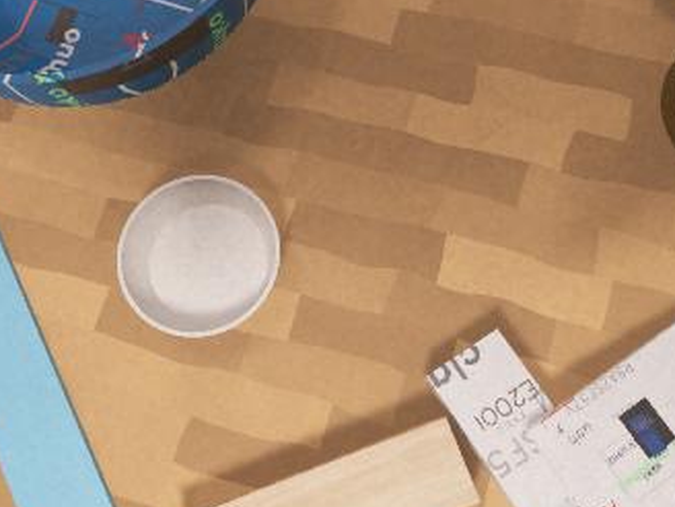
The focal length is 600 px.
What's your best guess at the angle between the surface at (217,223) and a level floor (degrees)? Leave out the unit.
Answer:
0
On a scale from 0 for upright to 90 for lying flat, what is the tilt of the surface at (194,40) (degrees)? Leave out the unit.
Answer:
5
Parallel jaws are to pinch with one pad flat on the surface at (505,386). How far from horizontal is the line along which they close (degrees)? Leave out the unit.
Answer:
90
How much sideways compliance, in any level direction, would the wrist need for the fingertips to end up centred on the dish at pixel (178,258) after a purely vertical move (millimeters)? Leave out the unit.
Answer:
105
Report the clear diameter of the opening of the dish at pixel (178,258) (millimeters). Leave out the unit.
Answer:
60
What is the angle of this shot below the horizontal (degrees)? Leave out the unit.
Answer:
75
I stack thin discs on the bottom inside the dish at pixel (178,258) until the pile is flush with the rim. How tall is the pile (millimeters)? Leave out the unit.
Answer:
14
